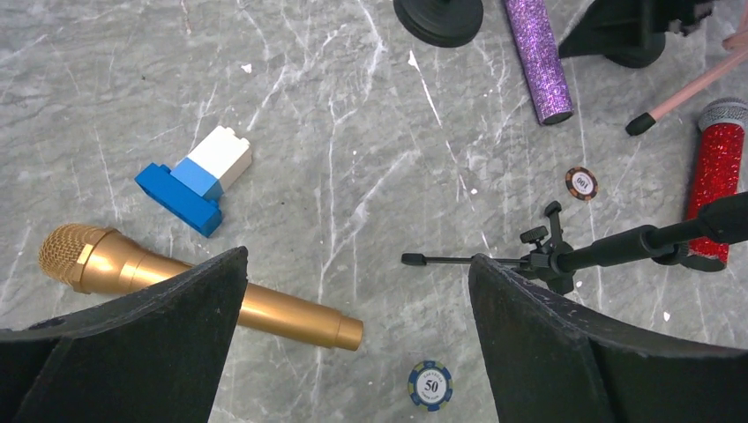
Input: The tripod stand at (551, 263) right of the gripper? Write 1 for yes and 0 for no.
Output: 1
Input: Let me know the depth of the tripod stand at (551, 263). Reply in plain English.
Output: Estimated at 28.6 centimetres.
Input: How far to the left or right of where the gripper is pointing is the poker chip at (430, 379)? Reply in plain English.
Output: Looks like 5.5 centimetres right.
